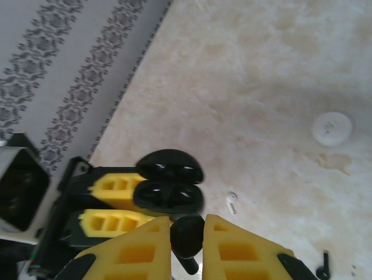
Estimate the distance between the camera and the black earbud seen at (188,238).
a. 0.17m
b. 0.09m

b. 0.09m

In this picture, how far from the camera is the round white case seen at (332,128)?
a. 0.21m
b. 0.31m

b. 0.31m

Relative to the camera, is pixel (304,19) farther off than pixel (174,96)?
a. No
b. Yes

a. No

